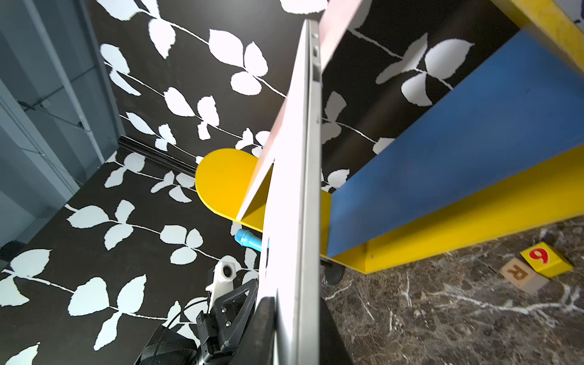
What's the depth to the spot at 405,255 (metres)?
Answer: 0.492 metres.
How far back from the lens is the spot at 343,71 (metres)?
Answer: 0.486 metres.
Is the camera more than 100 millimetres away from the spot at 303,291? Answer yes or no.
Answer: No.
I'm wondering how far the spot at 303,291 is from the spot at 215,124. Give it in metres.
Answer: 0.711 metres.
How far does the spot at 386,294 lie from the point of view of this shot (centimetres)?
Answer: 51.1 centimetres.
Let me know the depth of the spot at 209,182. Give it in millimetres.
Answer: 512 millimetres.
